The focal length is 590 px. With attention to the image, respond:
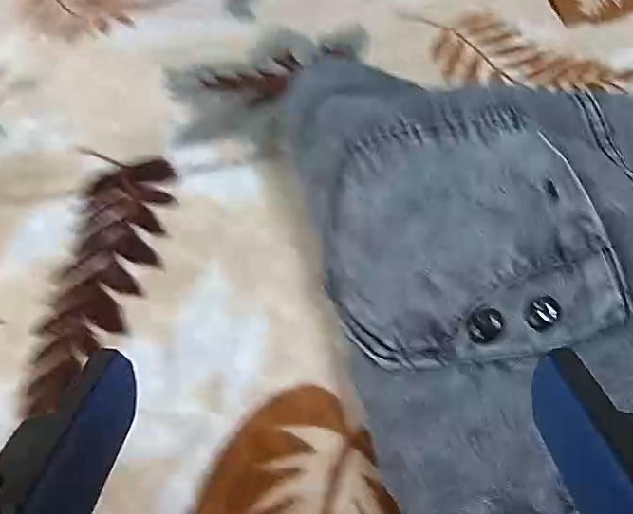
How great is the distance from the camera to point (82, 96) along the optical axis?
0.377 meters

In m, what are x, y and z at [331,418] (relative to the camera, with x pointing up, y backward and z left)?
(-0.070, -0.246, -0.006)

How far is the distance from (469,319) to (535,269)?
0.114 ft

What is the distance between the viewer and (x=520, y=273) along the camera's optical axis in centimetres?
22.8

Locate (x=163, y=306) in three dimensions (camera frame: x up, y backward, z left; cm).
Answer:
(-2.5, -27.6, 7.4)

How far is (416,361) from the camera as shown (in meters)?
0.224

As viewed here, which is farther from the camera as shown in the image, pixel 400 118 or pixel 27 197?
pixel 27 197

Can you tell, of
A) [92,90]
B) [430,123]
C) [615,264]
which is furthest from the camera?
[92,90]

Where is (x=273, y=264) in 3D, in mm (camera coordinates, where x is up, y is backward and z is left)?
(-4, -293, 21)

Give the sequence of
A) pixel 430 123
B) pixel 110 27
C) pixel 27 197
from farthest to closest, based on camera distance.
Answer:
pixel 110 27 → pixel 27 197 → pixel 430 123

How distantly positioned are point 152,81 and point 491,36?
0.262m

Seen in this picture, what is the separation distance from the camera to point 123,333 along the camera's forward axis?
0.875ft

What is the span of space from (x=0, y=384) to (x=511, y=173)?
25.7cm

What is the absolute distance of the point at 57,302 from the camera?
27.5 cm

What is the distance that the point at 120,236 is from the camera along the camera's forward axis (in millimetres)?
301

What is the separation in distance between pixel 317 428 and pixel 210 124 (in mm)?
205

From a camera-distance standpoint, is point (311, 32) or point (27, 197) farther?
point (311, 32)

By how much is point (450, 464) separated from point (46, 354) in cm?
18.8

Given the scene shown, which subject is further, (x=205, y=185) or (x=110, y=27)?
(x=110, y=27)

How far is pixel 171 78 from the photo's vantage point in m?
0.390

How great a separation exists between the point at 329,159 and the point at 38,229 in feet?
0.553

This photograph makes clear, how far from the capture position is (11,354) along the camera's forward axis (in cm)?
25.6

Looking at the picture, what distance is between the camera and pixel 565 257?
0.737ft
